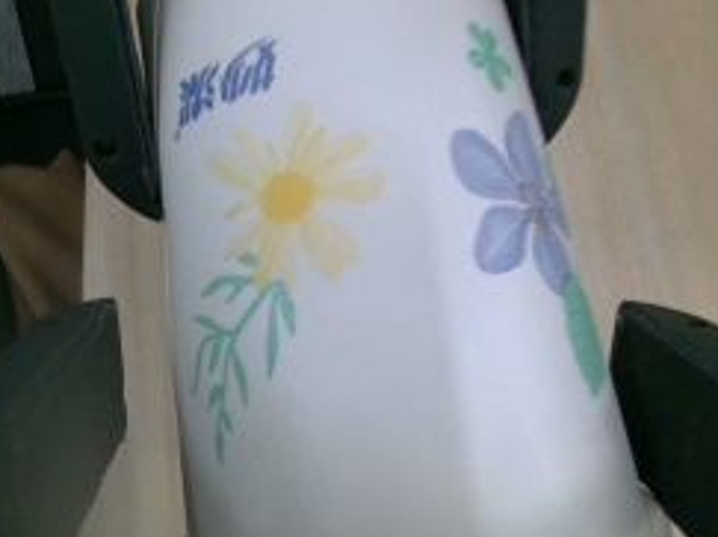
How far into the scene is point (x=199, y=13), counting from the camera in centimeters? Approx. 8.1 centimeters
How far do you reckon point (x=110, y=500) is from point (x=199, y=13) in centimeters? Approx. 11.6 centimeters
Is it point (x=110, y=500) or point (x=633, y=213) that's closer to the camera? Point (x=110, y=500)
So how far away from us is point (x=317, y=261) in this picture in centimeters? Approx. 6.9 centimeters
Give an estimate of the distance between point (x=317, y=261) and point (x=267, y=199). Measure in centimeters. Approx. 1.0 centimeters
